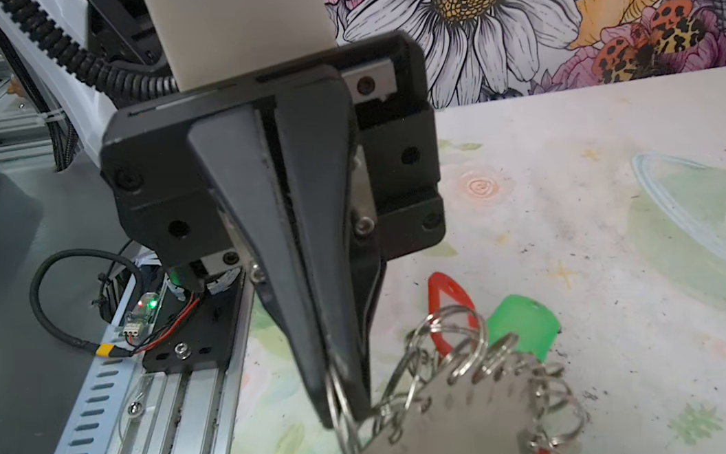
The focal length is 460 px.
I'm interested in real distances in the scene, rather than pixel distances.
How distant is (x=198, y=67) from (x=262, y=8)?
27 millimetres

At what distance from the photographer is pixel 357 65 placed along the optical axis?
15.3 cm

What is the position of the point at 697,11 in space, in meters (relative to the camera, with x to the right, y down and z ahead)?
(0.460, -0.275, 0.640)

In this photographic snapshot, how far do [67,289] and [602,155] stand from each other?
0.577 meters

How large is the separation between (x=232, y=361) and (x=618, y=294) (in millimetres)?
319

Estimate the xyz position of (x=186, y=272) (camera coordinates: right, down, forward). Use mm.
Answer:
(-64, 16, 170)

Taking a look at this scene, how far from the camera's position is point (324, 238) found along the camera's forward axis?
0.108 meters

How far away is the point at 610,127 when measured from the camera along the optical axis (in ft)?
1.816

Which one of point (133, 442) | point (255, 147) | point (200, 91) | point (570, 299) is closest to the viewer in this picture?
point (255, 147)

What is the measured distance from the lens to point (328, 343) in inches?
3.78

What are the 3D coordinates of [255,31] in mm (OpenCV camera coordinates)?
(-33, -55, 146)

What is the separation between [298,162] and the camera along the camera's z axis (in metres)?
0.120

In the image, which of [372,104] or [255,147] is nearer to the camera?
[255,147]

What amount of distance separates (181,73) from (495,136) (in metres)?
0.476

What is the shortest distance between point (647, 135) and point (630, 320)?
0.274 meters

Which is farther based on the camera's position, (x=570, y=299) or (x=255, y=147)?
(x=570, y=299)

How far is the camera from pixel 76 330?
1.384ft

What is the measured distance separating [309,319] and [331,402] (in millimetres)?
17

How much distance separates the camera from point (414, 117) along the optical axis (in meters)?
0.154

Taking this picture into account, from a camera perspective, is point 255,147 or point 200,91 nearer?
point 255,147

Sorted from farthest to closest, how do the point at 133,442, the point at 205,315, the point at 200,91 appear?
the point at 205,315 → the point at 133,442 → the point at 200,91

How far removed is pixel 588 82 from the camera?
689mm

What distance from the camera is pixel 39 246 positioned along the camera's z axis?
1.711 ft
